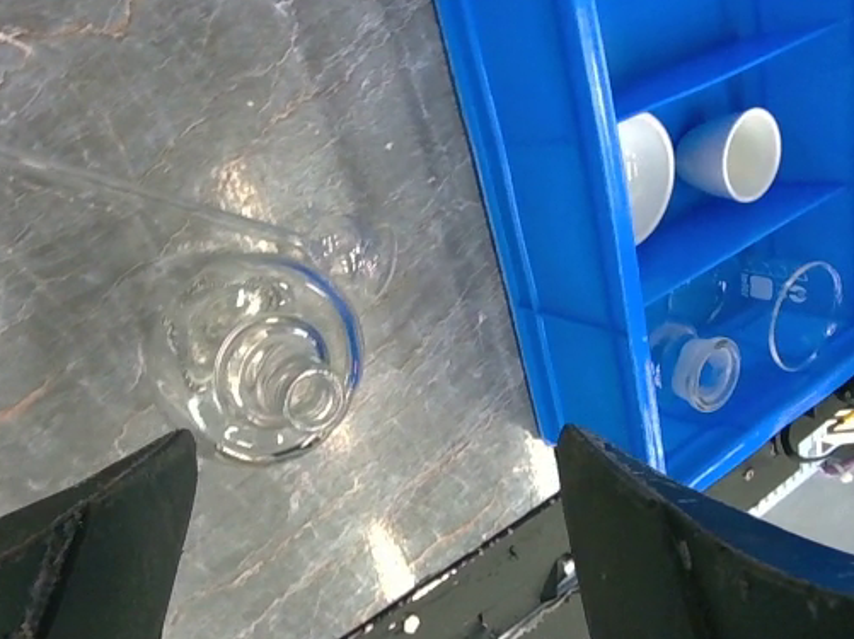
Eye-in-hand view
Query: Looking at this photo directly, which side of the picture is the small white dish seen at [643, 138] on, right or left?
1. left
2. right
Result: 2
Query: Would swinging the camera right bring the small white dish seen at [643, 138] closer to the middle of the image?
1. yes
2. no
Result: 1
